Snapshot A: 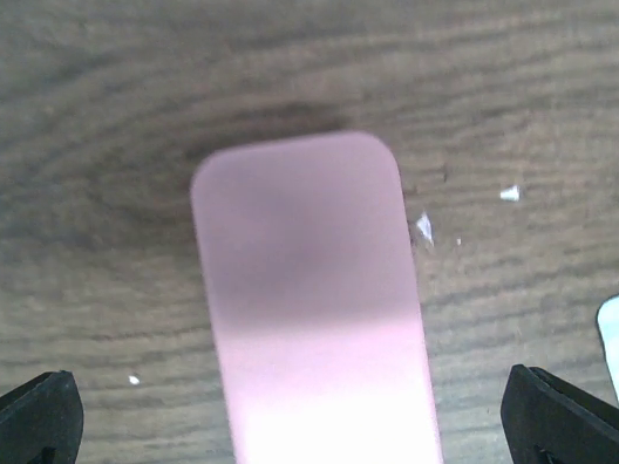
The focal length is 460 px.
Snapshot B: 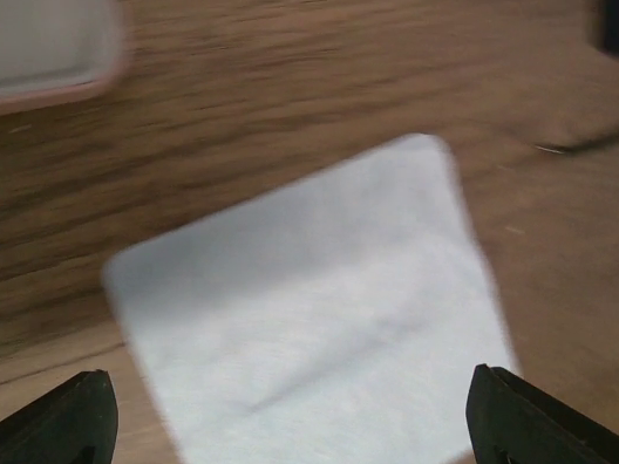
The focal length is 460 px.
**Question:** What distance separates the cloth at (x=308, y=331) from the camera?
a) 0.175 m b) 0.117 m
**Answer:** a)

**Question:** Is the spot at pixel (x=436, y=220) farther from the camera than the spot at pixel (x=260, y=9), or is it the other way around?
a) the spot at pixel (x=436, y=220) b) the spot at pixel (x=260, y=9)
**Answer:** a)

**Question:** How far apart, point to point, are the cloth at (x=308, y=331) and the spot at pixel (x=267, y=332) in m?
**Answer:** 0.016 m

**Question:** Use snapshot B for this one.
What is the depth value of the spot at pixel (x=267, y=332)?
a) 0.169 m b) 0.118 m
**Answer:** a)

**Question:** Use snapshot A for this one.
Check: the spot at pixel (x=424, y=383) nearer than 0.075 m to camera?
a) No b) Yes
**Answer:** a)

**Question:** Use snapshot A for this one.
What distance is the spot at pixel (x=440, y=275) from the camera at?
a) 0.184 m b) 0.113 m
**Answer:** a)

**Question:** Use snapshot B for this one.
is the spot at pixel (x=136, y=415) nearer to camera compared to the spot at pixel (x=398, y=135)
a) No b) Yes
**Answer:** b)

